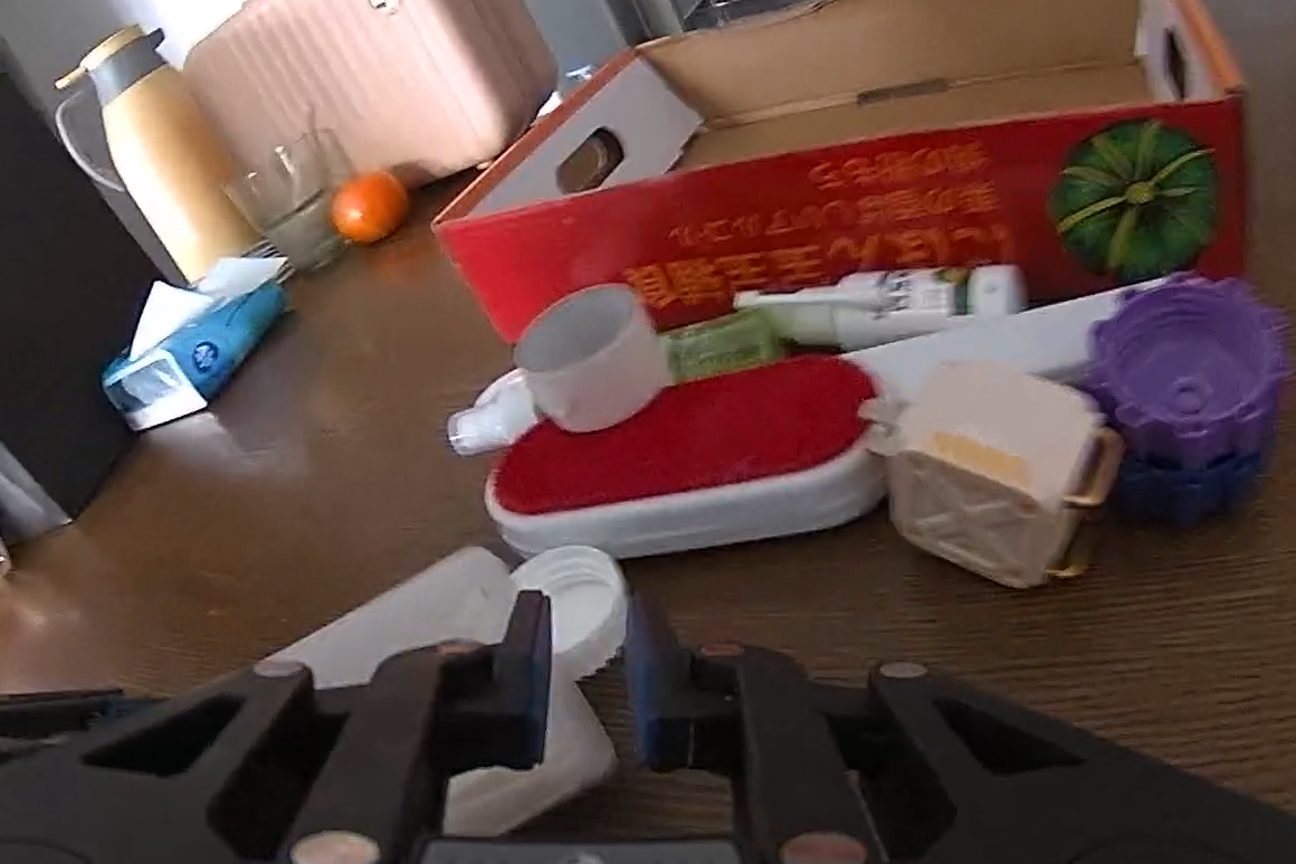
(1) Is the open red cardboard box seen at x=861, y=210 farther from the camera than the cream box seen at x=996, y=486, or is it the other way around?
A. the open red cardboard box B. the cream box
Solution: A.
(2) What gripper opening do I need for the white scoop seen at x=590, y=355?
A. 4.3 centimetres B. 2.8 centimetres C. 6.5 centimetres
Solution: A.
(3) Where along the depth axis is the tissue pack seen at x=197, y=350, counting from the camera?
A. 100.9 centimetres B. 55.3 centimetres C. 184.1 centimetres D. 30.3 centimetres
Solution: B.
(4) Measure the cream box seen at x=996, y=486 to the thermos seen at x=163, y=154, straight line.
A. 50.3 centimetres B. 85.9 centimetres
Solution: B.
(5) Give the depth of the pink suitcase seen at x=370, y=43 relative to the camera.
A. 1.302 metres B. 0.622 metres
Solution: B.
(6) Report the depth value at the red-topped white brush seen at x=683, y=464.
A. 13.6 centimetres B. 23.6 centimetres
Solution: B.
